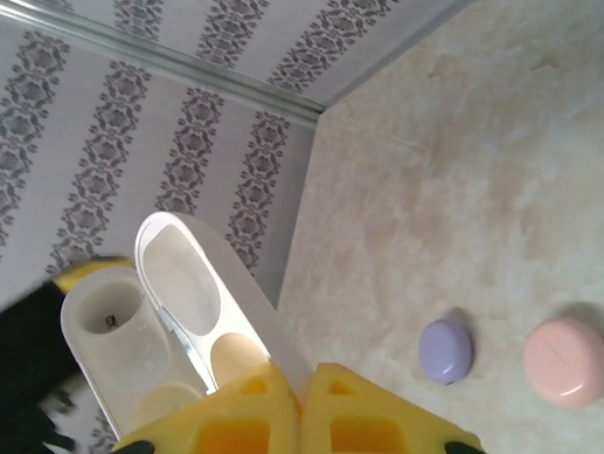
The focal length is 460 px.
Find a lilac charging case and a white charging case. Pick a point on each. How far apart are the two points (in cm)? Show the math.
Lilac charging case: pixel (445, 349), depth ≈ 34.3 cm
White charging case: pixel (194, 322), depth ≈ 12.1 cm
Gap in the image plane ≈ 15.5 cm
Depth gap = 34.3 - 12.1 = 22.2 cm
Total distance = sqrt(gap in the image plane^2 + depth gap^2) = sqrt(15.5^2 + 22.2^2) = 27.1 cm
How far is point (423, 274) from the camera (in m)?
0.425
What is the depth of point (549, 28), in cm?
35.4
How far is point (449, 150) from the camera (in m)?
0.438
